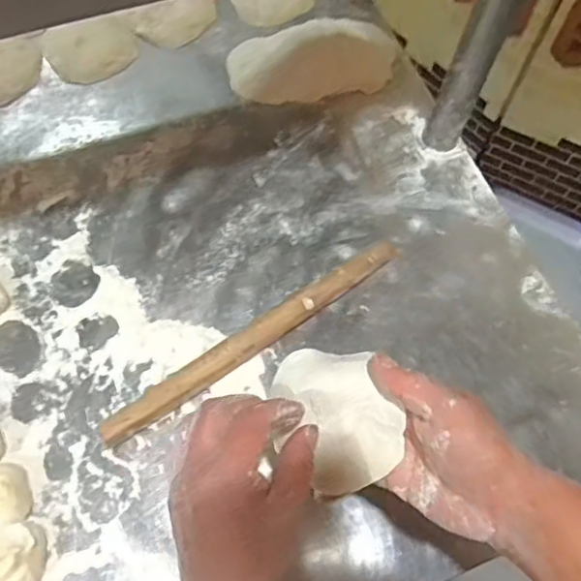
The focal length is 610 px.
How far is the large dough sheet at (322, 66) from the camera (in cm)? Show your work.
Edge pixels: (227, 73), (398, 47)
Real size ≈ 19.3 cm
Size in pixels = √((398 - 227)² + (73 - 47)²) = 173 px
Distance from the camera = focal length × real size / size in pixels = 610 × 19.3 / 173 = 68.1 cm
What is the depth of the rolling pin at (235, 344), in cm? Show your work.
Edge pixels: (102, 438), (393, 246)
Real size ≈ 31.6 cm
Size in pixels = √((393 - 102)² + (438 - 246)²) = 349 px
Distance from the camera = focal length × real size / size in pixels = 610 × 31.6 / 349 = 55.2 cm
